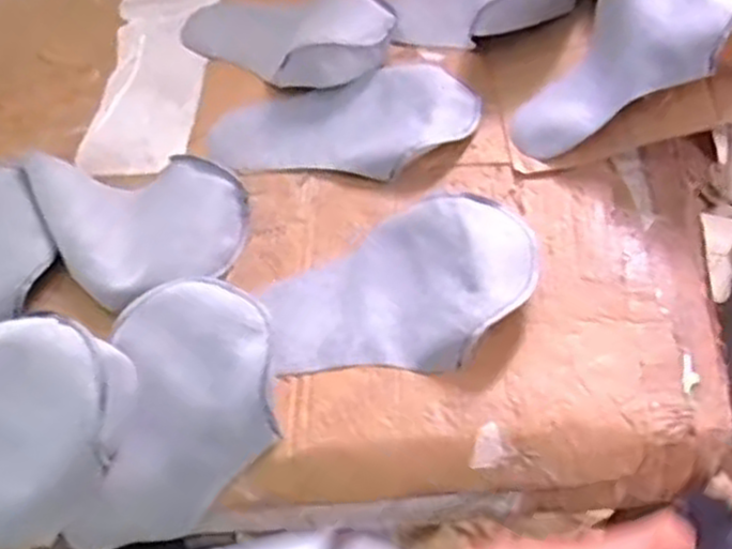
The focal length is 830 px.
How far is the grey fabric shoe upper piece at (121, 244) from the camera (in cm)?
80.3
